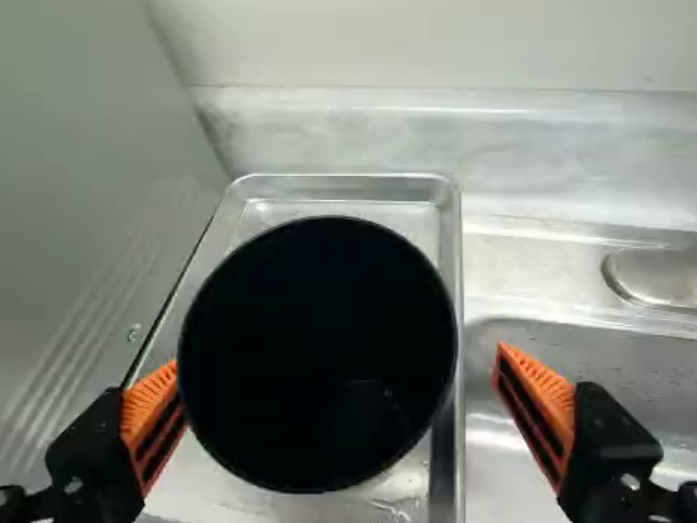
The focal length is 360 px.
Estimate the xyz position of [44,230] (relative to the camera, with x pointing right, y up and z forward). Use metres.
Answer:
(-0.165, 0.017, 0.195)

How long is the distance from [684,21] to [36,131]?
403mm

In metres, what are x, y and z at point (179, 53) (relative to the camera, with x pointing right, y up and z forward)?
(-0.156, 0.193, 0.338)

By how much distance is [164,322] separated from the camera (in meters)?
0.288

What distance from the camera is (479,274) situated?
1.024 ft

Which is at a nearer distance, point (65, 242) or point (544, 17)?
point (65, 242)

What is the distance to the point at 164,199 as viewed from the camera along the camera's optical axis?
0.284m

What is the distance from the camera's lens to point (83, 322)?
22.2 cm

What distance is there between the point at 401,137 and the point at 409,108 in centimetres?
2.6

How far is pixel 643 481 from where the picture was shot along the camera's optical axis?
10.5cm

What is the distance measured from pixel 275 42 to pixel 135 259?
8.38 inches

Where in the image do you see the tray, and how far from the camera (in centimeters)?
[229,522], 22.1 centimeters

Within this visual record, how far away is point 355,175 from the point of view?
360 millimetres

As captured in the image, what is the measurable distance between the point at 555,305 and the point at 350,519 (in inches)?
8.55

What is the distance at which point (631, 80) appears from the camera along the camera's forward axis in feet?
0.907

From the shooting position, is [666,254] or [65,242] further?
[666,254]

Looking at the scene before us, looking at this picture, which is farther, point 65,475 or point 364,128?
point 364,128

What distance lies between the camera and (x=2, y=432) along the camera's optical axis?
7.05 inches
